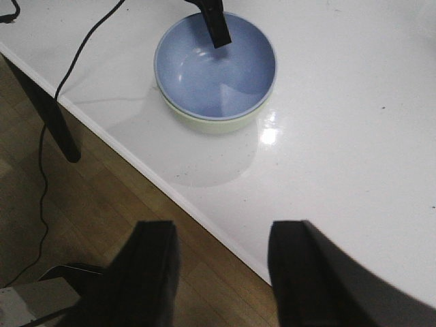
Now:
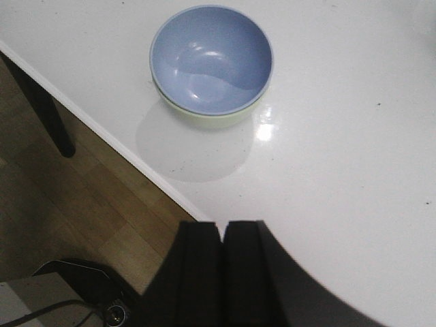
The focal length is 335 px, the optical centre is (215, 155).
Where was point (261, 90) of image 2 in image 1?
[265, 95]
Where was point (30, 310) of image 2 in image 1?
[37, 316]
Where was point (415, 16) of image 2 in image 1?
[419, 19]
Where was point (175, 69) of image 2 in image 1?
[179, 74]
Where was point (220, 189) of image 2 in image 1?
[225, 194]
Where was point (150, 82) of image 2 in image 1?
[154, 87]
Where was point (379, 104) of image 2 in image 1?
[383, 108]
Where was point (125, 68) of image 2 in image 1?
[129, 74]
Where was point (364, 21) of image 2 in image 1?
[367, 25]
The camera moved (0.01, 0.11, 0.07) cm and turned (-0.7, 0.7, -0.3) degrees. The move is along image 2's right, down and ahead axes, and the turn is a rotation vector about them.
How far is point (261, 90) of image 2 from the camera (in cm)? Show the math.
In image 1: (265, 95)
Lens distortion: small
Corrected for the turn = (265, 95) rotated by (0.7, -0.7, 0.3) degrees = (261, 91)
Shift in y = 91 - 90 = 1 px, too small to triangulate
Depth ~ 35.7 cm
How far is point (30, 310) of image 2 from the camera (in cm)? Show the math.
In image 1: (37, 316)
Lens distortion: small
Corrected for the turn = (37, 316) rotated by (0.7, -0.7, 0.3) degrees = (32, 311)
Shift in x = 32 - 30 = 2 px, too small to triangulate
Depth ~ 65.2 cm
